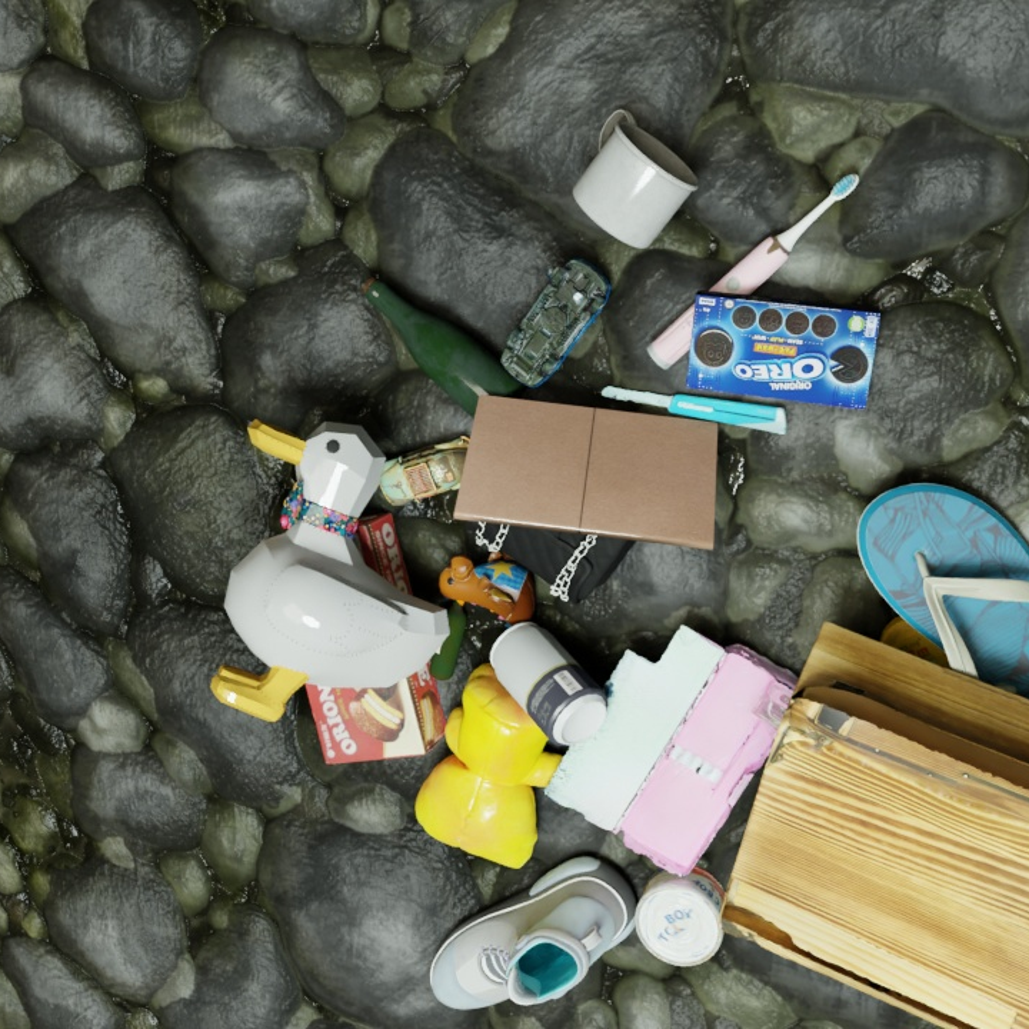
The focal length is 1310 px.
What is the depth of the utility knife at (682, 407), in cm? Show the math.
Opposite edges: (601, 390), (786, 422)
True size across the view ~ 16.4 cm
Size in pixels = sqrt((786 - 601)**2 + (422 - 390)**2) = 188 px
Distance = focal length * true size / size in pixels = 1310 * 16.4 / 188 = 114.3 cm
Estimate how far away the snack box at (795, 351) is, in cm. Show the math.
Opposite edges: (691, 342), (873, 362)
True size across the view ~ 15.1 cm
Size in pixels = sqrt((873 - 691)**2 + (362 - 342)**2) = 183 px
Distance = focal length * true size / size in pixels = 1310 * 15.1 / 183 = 108.1 cm
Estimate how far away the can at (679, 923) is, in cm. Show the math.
Opposite edges: (694, 869), (693, 966)
True size across the view ~ 9.3 cm
Size in pixels = sqrt((694 - 693)**2 + (966 - 869)**2) = 97 px
Distance = focal length * true size / size in pixels = 1310 * 9.3 / 97 = 125.6 cm
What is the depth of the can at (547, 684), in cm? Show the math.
Opposite edges: (504, 630), (593, 735)
True size across the view ~ 12.5 cm
Size in pixels = sqrt((593 - 504)**2 + (735 - 630)**2) = 138 px
Distance = focal length * true size / size in pixels = 1310 * 12.5 / 138 = 118.7 cm
